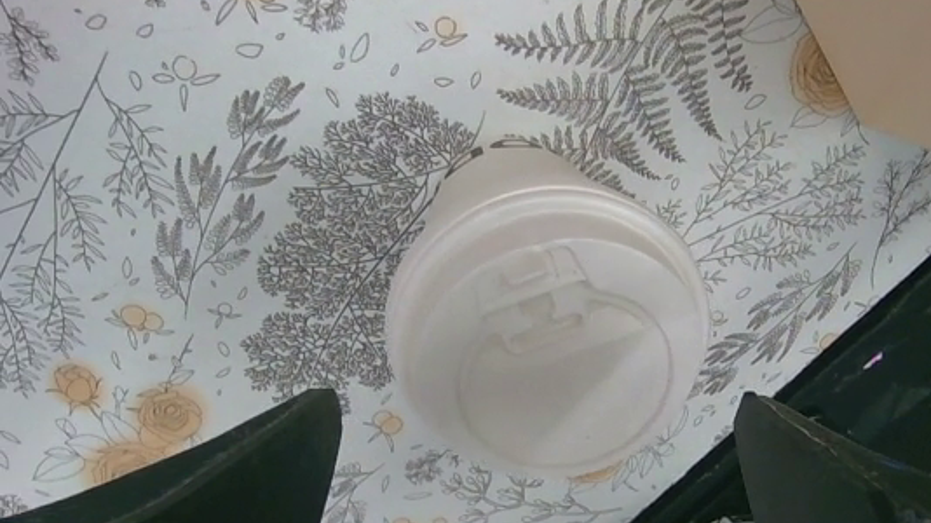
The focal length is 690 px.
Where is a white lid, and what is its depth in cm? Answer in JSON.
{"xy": [548, 314], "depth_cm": 17.0}
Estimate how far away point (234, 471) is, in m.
0.100
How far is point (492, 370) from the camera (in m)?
0.176
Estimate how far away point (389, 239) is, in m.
0.287
